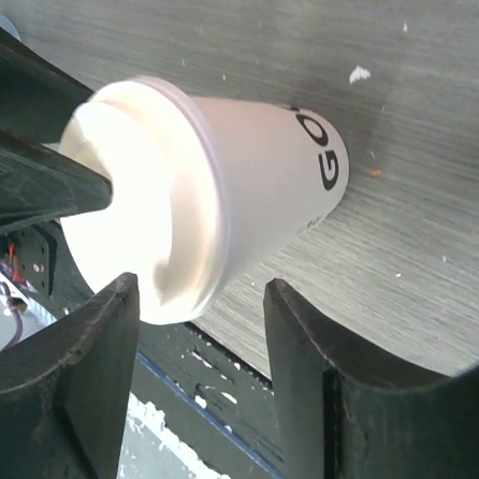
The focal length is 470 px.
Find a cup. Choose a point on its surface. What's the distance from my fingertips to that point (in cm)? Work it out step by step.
Where the fingertips would meet: pixel (200, 283), depth ~ 14.9 cm
Cup: pixel (223, 168), depth ~ 14.9 cm
Ahead = object depth - fingertip depth = 14.9 - 14.9 = 0.0 cm
Right of the fingertips ~ 0.7 cm
Down from the fingertips ~ -3.7 cm
Straight-line distance = sqrt(ahead**2 + right**2 + down**2) = sqrt(0.0**2 + 0.7**2 + (-3.7)**2) = 3.8 cm
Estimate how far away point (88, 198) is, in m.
0.167
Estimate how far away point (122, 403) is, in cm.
11.6
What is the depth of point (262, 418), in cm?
31.1
